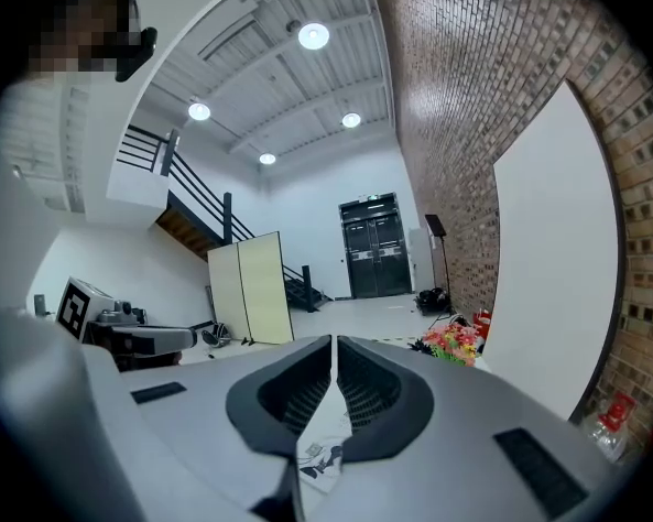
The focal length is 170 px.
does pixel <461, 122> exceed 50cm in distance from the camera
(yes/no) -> yes
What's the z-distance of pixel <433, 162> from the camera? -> That's 224cm.
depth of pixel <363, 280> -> Pixel <363, 280> sits about 534cm away.
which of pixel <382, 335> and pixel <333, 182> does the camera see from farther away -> It's pixel <333, 182>.
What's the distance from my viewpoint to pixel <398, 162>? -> It's roughly 475cm from the lens.
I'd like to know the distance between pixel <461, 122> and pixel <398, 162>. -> The distance is about 428cm.
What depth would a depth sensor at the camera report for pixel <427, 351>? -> It's roughly 149cm from the lens.
